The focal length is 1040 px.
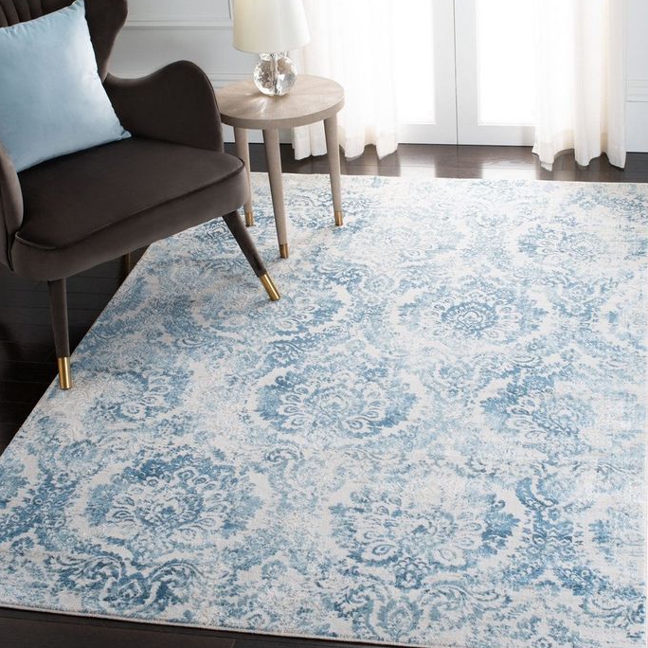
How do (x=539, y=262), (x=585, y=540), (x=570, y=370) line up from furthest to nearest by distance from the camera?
(x=539, y=262)
(x=570, y=370)
(x=585, y=540)

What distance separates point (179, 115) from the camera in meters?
3.27

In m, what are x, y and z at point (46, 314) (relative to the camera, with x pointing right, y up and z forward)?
(-0.90, 0.03, 3.36)

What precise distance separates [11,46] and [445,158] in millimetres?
1771

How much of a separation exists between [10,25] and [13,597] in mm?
1936

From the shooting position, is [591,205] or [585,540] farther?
[591,205]

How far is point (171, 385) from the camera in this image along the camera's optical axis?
2947mm

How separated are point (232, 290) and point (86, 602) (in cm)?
134

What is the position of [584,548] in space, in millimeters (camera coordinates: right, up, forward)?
(573, -493, 2288)

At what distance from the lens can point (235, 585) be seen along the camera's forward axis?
2.28m

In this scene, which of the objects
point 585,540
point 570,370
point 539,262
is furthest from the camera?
point 539,262

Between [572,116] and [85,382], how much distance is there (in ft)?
6.99

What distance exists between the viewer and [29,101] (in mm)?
3074

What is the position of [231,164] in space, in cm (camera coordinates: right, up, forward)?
(-28, 48, 314)

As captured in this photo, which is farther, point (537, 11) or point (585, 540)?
point (537, 11)

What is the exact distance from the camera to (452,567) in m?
2.28

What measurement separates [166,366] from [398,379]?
26.9 inches

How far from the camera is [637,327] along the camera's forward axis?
9.88 feet

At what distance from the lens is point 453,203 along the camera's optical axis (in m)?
3.78

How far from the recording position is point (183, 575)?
2.32 meters

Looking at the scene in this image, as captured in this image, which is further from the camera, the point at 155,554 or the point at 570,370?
the point at 570,370

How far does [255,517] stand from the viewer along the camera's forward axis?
2457 millimetres

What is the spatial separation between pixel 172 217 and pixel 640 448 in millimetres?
1432
